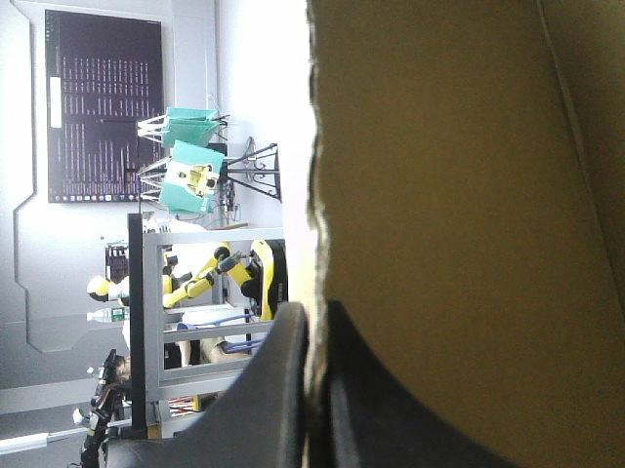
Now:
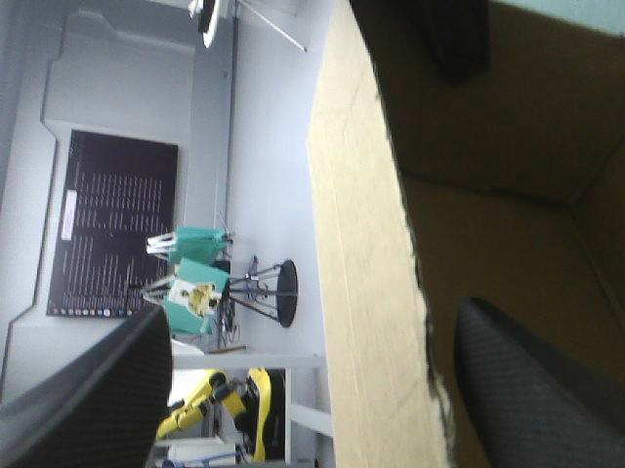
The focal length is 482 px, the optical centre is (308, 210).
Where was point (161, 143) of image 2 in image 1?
[143, 21]
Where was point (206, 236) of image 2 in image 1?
[198, 117]
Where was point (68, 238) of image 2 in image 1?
[59, 126]
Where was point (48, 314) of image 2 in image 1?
[50, 201]
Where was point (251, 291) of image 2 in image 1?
[249, 171]
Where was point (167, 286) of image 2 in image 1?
[163, 168]
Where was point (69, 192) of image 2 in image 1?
[52, 78]
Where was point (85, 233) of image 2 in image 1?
[75, 120]
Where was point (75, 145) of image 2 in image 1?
[51, 28]
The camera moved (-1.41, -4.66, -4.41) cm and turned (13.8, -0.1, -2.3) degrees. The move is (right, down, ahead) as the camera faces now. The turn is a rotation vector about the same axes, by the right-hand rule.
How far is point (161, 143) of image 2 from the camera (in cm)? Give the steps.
Match in image 1: (143, 21)
Lens distortion: small
Corrected for the turn = (143, 21) rotated by (-13.8, 0.1, 2.3) degrees = (159, 140)
Parallax in y = 140 - 143 = -3 px, too small to triangulate
Estimated depth ≈ 559.0 cm
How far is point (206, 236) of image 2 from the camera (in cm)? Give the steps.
Match in image 1: (198, 117)
Lens distortion: small
Corrected for the turn = (198, 117) rotated by (-13.8, 0.1, 2.3) degrees = (202, 230)
Parallax in y = 230 - 236 = -6 px, too small to triangulate
Estimated depth ≈ 355.3 cm
